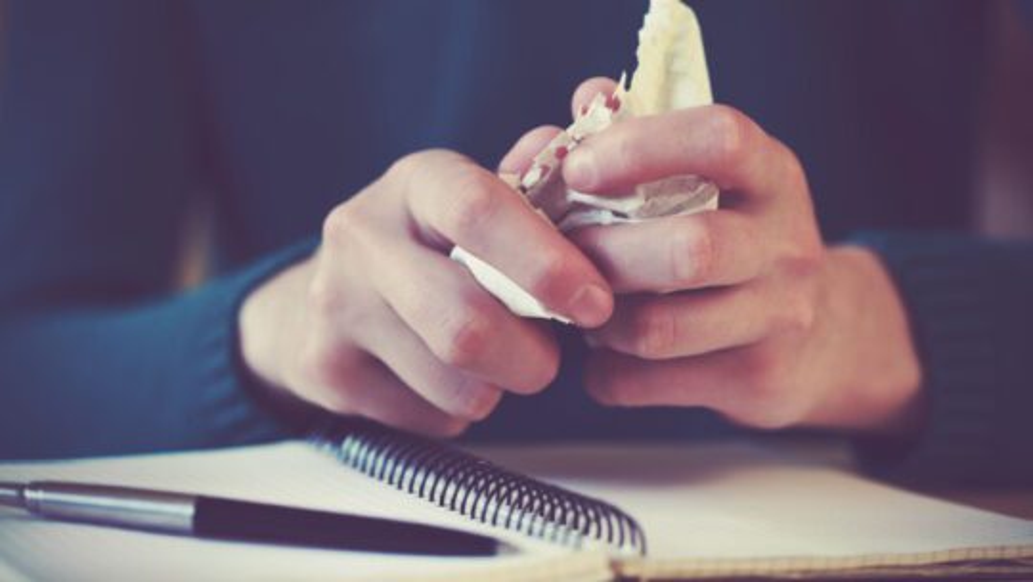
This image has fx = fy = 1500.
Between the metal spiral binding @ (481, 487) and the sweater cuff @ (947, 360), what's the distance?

231 mm or so.

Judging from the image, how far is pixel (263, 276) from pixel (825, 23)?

About 261 mm.

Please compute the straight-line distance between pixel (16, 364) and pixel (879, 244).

Approximately 381 mm.

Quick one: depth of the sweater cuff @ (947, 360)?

That's 565 mm.

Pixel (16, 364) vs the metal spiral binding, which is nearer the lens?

The metal spiral binding, by the look of it.

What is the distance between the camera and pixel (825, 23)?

I'd say 637 mm.

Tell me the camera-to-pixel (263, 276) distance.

Its depth is about 567 mm.

